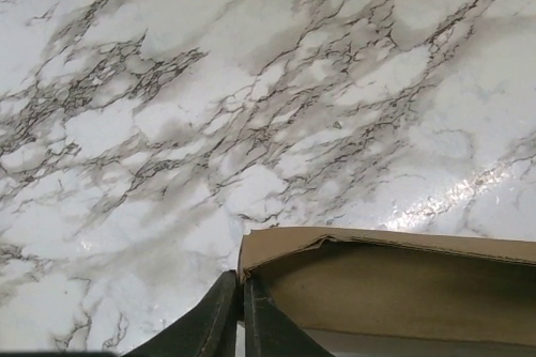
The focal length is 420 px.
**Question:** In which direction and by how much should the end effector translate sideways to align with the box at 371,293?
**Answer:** Roughly 47 millimeters to the right for the box at 371,293.

